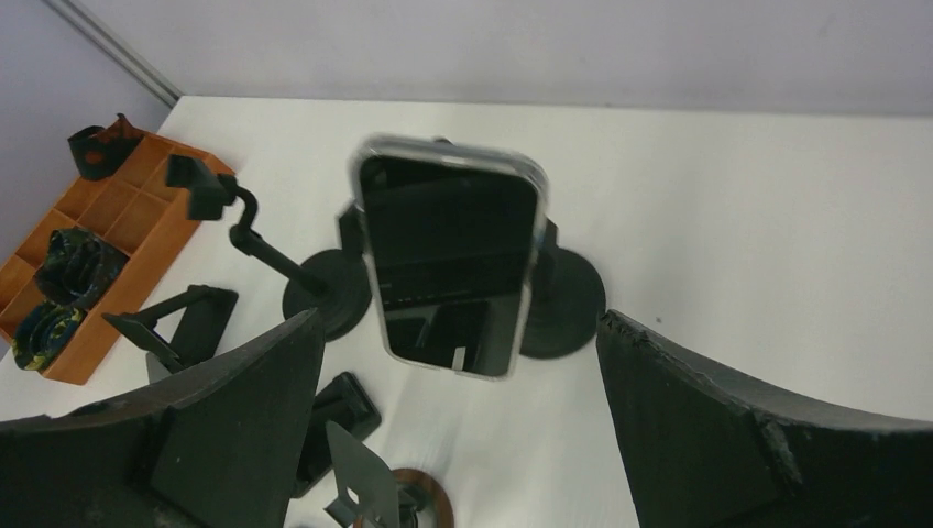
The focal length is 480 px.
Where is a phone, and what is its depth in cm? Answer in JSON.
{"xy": [451, 198], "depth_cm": 18.0}
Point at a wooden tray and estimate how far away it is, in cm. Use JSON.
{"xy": [124, 206], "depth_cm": 73.6}
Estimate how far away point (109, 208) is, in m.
0.72
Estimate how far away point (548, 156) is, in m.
0.53
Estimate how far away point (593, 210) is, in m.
0.48
